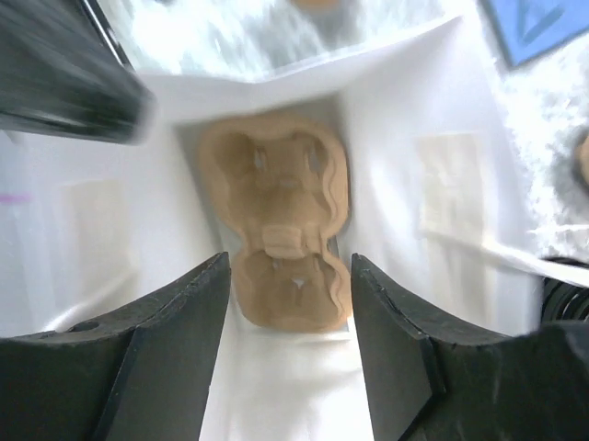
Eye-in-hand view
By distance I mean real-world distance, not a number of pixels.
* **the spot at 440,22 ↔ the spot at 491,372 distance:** 14.4 inches.
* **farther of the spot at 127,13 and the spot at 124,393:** The spot at 127,13.
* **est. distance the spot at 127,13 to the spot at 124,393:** 14.5 inches.
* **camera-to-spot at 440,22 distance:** 13.1 inches.
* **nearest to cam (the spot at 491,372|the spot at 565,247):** The spot at 491,372.
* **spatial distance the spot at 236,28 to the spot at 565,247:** 15.7 inches.
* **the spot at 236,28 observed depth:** 13.1 inches.
